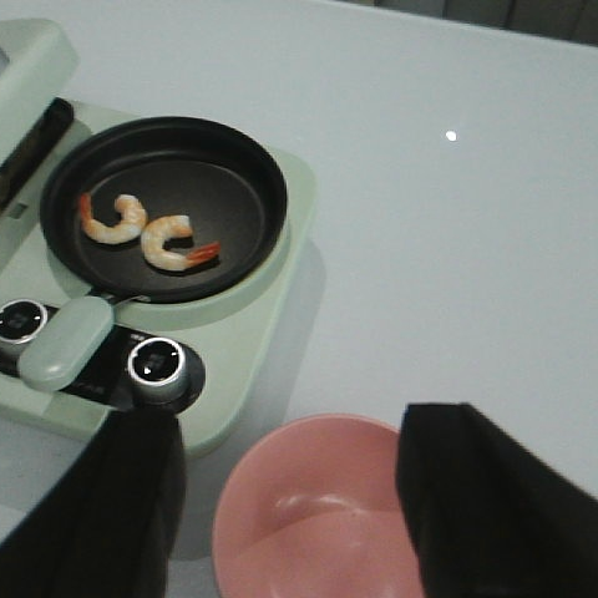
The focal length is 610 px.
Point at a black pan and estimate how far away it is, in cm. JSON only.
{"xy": [198, 168], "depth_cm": 46.7}
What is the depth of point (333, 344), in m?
0.442
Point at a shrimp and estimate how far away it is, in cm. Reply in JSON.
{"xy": [168, 227], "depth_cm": 41.6}
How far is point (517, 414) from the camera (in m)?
0.414
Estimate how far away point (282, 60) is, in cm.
65.4
